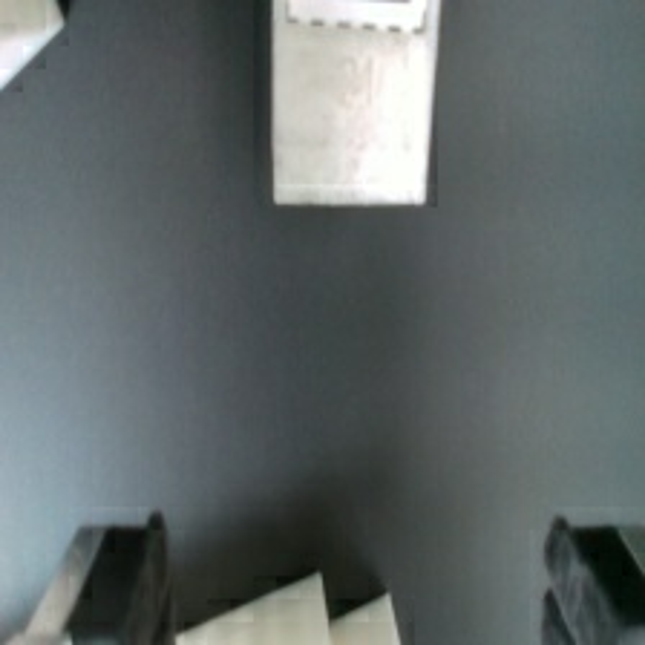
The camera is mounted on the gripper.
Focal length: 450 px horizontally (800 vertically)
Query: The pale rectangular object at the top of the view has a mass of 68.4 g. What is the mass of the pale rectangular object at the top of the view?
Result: The pale rectangular object at the top of the view has a mass of 68.4 g.
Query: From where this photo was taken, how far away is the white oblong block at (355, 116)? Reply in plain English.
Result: Seen from the camera, the white oblong block at (355, 116) lies at a depth of 3.3in.
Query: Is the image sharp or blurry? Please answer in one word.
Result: Blurry.
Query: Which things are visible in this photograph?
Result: The photograph shows several pale block-like objects on a dark grey surface, together with two dark gripper fingers.
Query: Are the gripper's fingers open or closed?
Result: The gripper's fingers are open, with a wide gap between them.
